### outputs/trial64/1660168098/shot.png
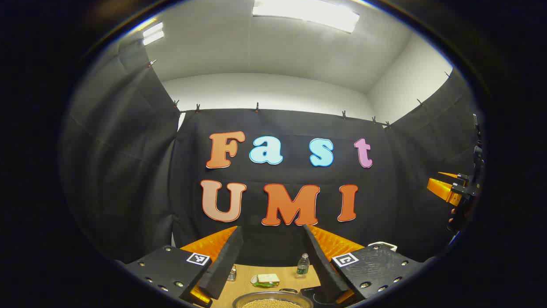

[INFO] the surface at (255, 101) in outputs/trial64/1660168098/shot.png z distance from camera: 2.1 m
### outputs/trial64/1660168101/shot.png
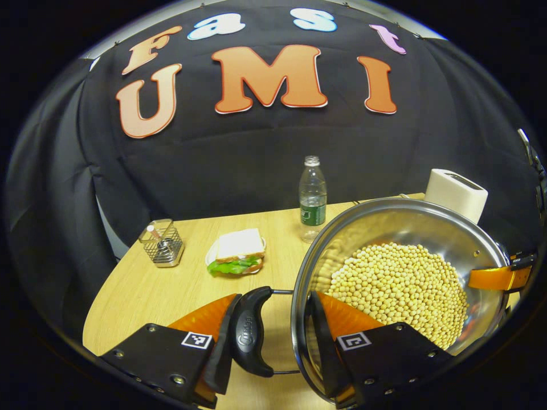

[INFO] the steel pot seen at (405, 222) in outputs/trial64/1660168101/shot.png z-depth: 0.2 m
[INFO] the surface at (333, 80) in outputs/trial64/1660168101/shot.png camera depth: 0.4 m
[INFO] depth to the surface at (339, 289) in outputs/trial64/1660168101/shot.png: 0.2 m
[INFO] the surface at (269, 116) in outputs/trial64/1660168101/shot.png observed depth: 0.5 m
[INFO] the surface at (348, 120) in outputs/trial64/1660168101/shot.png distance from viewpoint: 0.5 m
